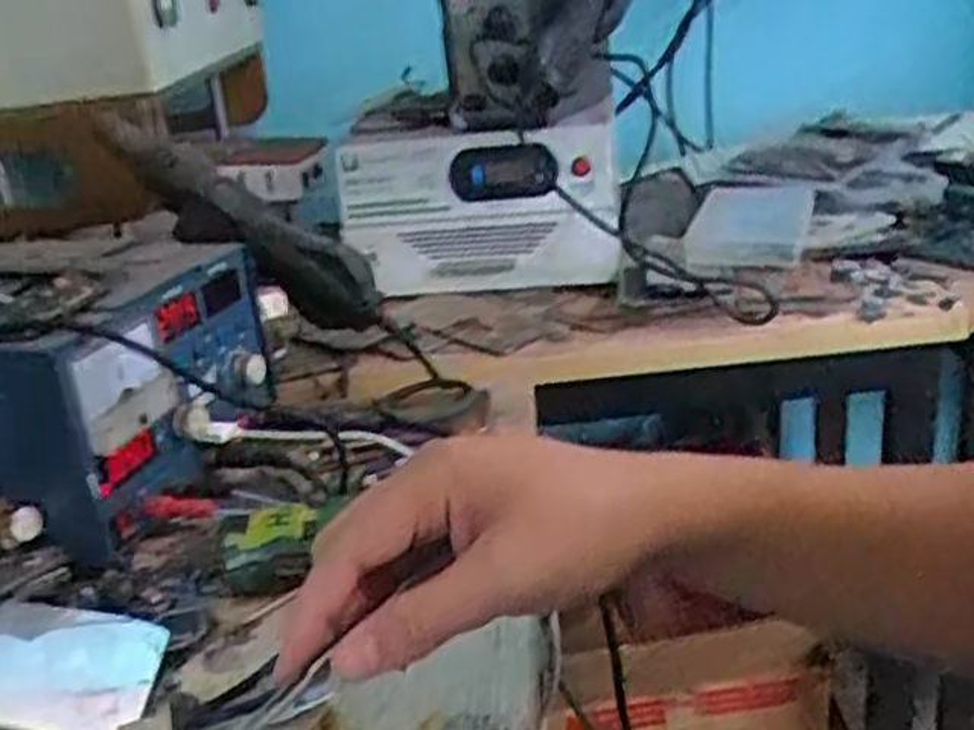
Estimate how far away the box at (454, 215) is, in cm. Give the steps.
Edges: (339, 217), (619, 199)
Physical size ≈ 25.5 cm
Size in the image = √((619 − 339)² + (217 − 199)²) = 281 px
Focal length ≈ 1010 px
Depth = focal length × physical size / size in the image = 1010 × 25.5 / 281 = 91.7 cm
